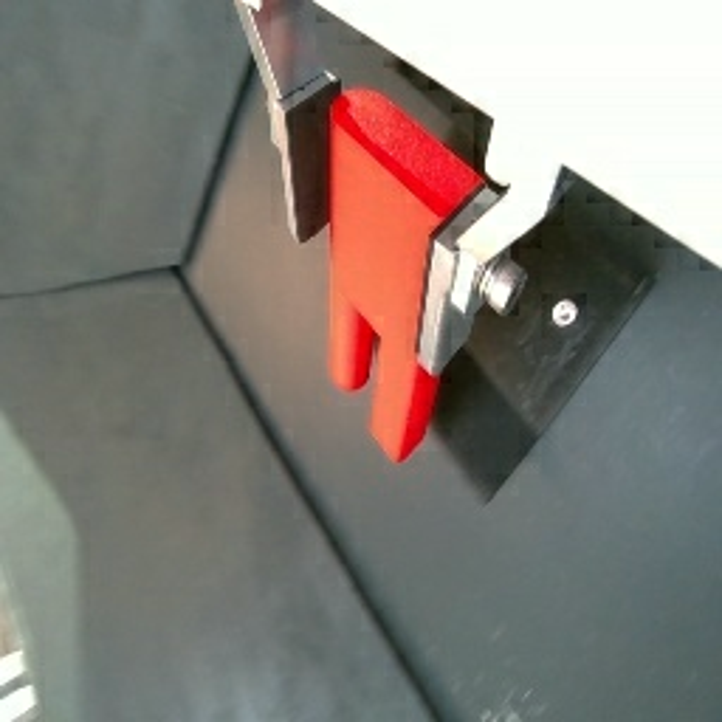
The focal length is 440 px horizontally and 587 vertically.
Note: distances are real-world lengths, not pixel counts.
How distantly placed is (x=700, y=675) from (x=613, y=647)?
0.112 feet

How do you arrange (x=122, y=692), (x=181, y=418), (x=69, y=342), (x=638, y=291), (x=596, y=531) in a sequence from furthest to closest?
(x=69, y=342), (x=181, y=418), (x=122, y=692), (x=596, y=531), (x=638, y=291)

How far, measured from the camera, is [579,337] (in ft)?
0.705

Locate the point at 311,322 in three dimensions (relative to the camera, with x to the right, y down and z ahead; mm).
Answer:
(-30, -21, 324)

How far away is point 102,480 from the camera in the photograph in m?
0.344

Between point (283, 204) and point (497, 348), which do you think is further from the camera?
point (283, 204)

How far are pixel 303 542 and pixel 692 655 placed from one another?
8.87 inches

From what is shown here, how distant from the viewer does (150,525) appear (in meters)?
0.329

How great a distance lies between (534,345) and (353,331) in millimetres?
105

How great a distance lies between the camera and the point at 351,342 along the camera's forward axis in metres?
0.185

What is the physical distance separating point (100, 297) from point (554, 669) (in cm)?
42.4

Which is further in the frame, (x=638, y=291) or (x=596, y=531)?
(x=596, y=531)

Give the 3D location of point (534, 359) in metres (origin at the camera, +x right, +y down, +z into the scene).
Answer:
(0.094, -0.001, 0.228)

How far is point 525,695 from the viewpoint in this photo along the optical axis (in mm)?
250

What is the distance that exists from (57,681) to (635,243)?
15.83 inches

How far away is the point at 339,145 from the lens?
0.433 ft

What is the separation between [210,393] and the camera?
36.5cm

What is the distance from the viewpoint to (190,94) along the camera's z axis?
34.2cm

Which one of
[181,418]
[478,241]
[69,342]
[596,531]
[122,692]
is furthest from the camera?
[69,342]

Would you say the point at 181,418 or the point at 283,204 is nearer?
the point at 283,204

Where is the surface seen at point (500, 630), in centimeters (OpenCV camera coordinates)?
(8.7, 11.9, 25.6)

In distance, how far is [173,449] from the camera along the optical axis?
349mm

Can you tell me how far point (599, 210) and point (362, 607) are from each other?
23.2 centimetres
